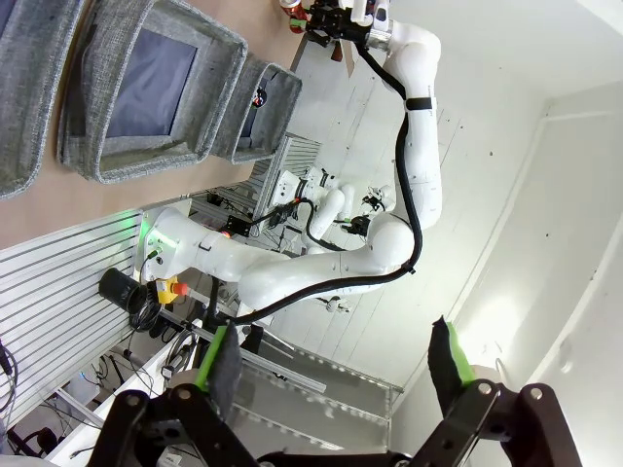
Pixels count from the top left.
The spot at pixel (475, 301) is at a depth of 122.6 in.
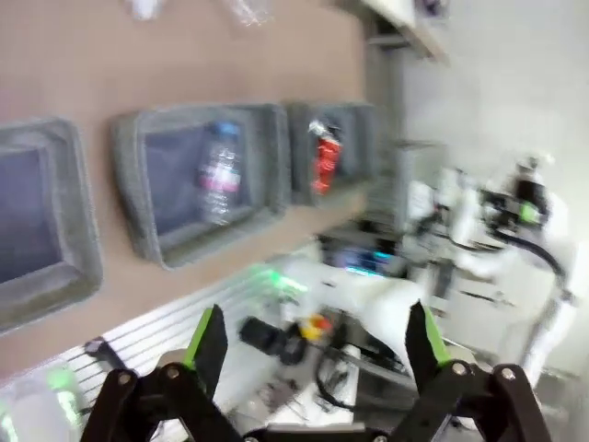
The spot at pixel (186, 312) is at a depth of 28.9 in.
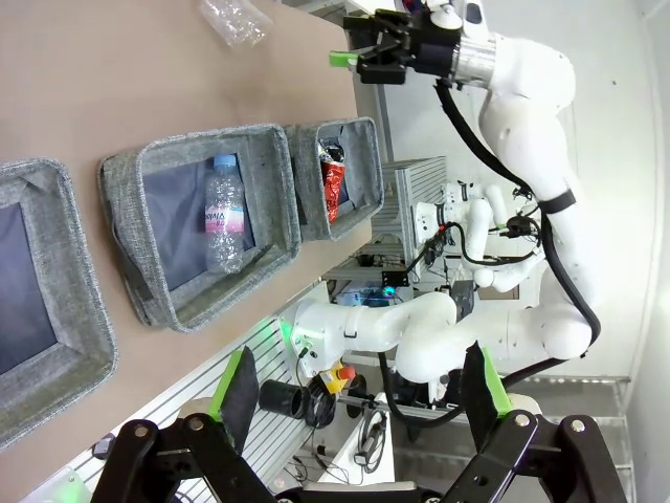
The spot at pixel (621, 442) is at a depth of 91.7 in.
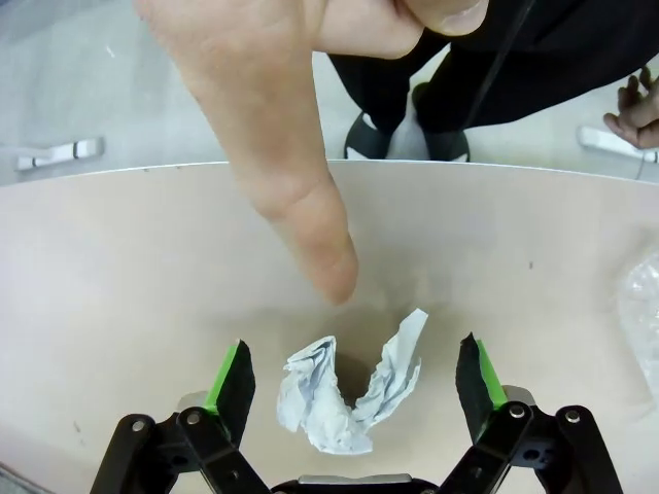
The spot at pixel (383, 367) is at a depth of 6.1 in.
